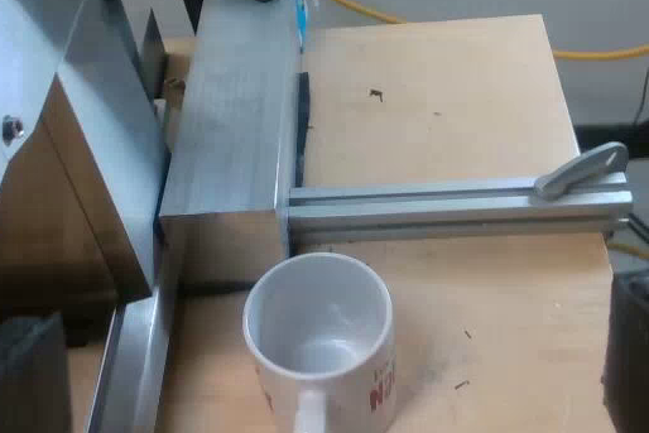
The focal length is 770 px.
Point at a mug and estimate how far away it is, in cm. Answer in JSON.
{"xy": [321, 325], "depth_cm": 46.6}
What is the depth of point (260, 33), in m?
0.612
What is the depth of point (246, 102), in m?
0.554
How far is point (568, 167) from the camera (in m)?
0.520
